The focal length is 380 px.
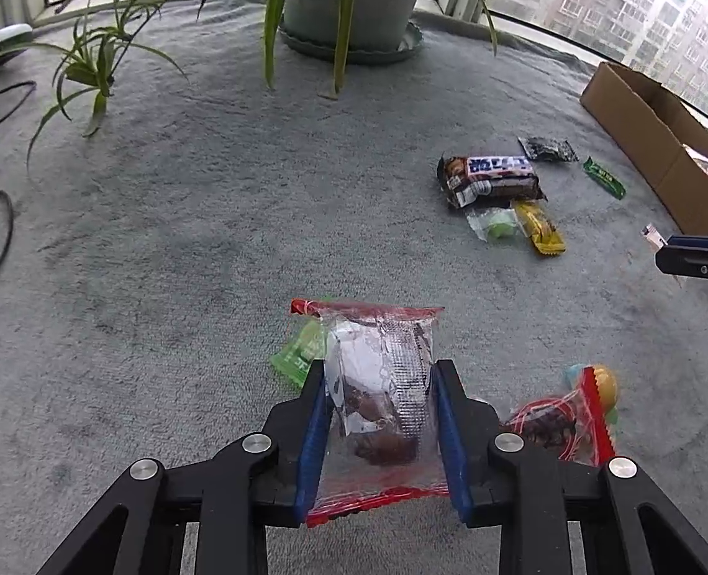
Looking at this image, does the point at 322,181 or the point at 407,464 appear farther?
the point at 322,181

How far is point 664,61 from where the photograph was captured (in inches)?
16.48

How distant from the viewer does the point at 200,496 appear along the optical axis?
0.218 ft

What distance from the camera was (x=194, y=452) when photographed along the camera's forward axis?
5.49 inches

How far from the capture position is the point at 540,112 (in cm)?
31.8

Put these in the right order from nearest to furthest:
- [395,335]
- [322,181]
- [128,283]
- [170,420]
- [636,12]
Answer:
[395,335]
[170,420]
[128,283]
[322,181]
[636,12]

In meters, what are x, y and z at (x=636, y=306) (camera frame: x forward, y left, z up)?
(0.212, -0.195, -0.015)

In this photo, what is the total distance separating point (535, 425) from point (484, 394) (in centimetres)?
3.6

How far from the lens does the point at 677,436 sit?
0.16 metres

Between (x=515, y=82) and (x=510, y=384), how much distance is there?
1.104 ft

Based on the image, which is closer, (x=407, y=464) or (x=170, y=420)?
(x=407, y=464)

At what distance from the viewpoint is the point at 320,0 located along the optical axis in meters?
0.25

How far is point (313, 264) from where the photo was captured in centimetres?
19.4

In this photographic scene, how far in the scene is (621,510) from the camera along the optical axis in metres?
0.05

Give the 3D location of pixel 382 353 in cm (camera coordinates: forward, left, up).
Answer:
(10.3, -0.8, -1.8)

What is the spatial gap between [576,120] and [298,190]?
12.36 inches

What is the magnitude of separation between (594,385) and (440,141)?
0.20m

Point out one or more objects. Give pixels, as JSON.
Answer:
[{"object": "clear red-edged snack bag", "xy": [378, 357]}]
